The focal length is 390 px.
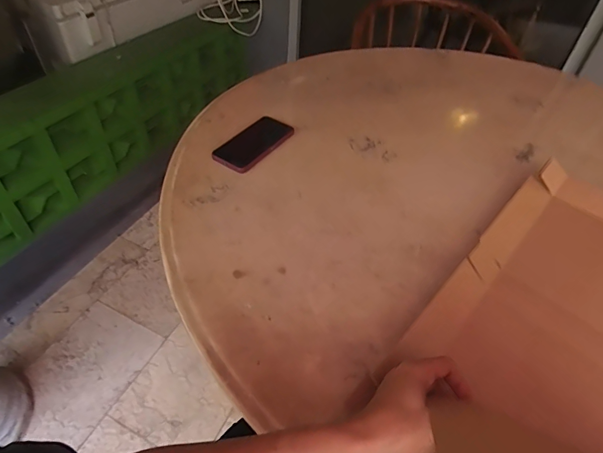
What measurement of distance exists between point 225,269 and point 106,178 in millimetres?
1383

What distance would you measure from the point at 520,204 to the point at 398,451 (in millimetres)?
466

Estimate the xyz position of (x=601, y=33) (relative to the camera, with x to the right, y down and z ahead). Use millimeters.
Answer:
(1197, -770, 1519)

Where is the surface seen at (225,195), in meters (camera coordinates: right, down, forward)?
(-0.126, -0.052, 0.639)

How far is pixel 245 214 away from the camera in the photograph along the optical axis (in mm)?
611

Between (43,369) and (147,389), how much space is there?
33.7 centimetres

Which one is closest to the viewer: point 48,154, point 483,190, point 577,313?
point 577,313

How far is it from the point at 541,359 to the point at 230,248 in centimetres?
42.6

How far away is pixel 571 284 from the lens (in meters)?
0.558

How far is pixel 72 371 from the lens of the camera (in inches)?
47.16

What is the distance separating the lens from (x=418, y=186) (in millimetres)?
695

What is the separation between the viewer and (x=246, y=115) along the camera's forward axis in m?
0.787

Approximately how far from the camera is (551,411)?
0.439 m

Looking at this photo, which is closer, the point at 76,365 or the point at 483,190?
the point at 483,190

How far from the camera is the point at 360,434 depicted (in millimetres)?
326

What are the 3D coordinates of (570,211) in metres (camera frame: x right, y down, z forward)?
(0.454, -0.026, 0.654)

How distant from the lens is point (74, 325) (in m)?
1.299

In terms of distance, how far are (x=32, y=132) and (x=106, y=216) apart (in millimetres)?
518

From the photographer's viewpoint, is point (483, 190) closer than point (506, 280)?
No

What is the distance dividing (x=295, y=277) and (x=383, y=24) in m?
1.292

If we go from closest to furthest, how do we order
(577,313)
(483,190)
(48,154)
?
(577,313) < (483,190) < (48,154)

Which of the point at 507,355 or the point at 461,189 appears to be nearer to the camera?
the point at 507,355

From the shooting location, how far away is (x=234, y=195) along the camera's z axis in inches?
25.15
